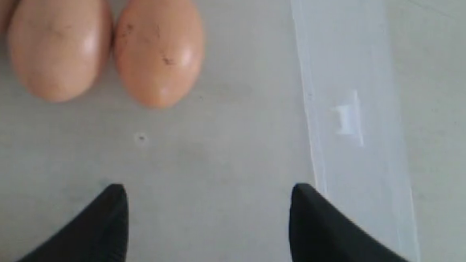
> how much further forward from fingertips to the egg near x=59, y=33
~2.6 in.
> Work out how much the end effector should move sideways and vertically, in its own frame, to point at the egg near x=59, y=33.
2.5 in to the left, 1.7 in up.
